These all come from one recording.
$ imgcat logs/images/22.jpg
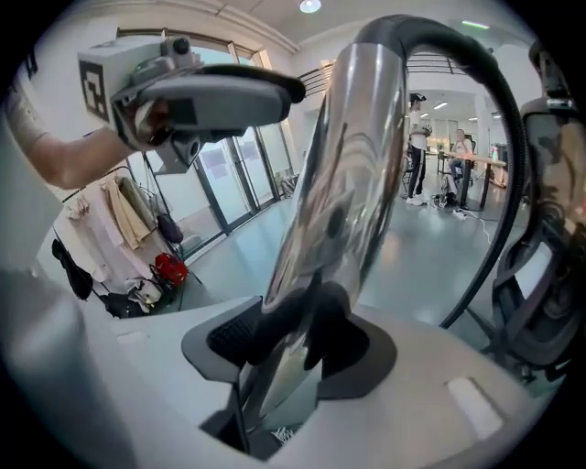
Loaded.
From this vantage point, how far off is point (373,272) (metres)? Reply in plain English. 1.01 metres, roughly.
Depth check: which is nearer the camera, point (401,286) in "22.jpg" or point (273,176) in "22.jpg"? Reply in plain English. Pretty sure it's point (401,286) in "22.jpg".
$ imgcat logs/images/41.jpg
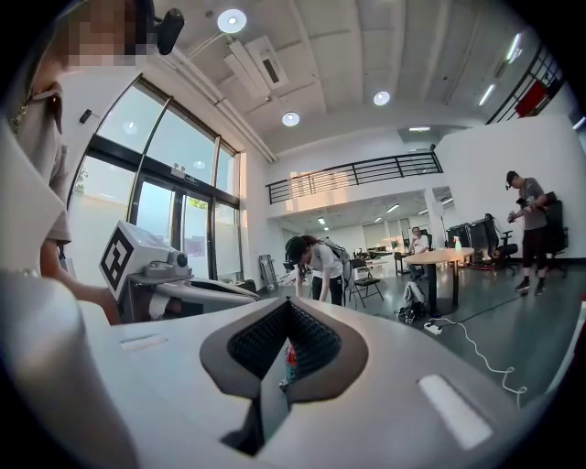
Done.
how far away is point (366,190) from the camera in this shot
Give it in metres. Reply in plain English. Its depth is about 3.77 metres.
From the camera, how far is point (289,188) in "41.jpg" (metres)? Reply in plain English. Roughly 4.81 metres from the viewpoint.
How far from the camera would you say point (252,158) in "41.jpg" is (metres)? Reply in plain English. Roughly 4.35 metres.
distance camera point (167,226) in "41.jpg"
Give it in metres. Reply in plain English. 1.91 metres from the camera.
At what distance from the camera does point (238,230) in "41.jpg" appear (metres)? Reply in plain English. Point (238,230) in "41.jpg" sits about 3.71 metres away.
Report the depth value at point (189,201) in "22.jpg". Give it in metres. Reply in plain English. It's roughly 1.88 metres from the lens.
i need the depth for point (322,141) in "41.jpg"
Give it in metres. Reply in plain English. Around 4.41 metres.
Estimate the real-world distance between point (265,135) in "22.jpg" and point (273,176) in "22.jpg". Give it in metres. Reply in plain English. About 1.04 metres, straight-line.
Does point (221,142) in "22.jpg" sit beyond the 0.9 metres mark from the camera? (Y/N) Y.
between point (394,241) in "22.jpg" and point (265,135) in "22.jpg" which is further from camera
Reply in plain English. Point (265,135) in "22.jpg" is farther.
